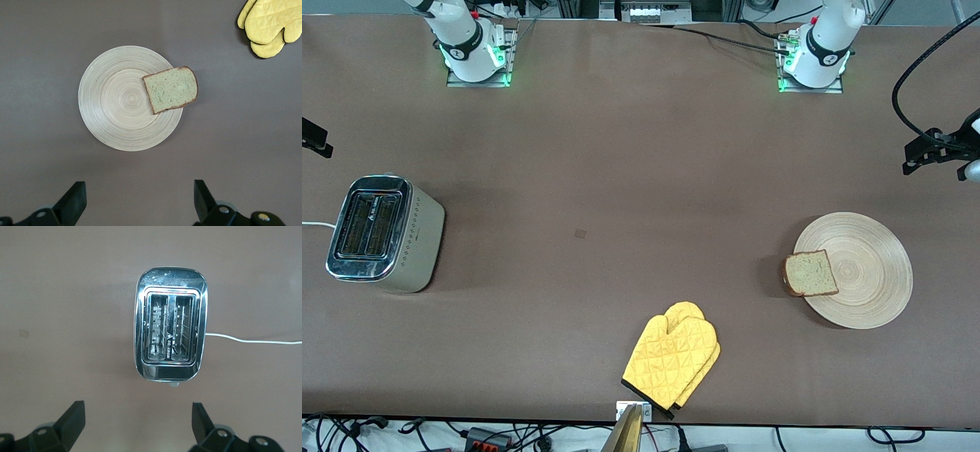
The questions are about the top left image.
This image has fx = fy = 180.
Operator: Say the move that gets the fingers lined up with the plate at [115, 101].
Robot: Shift 10.1 cm left and 6.9 cm up.
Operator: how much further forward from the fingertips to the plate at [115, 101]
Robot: 39.8 cm along the approach axis.
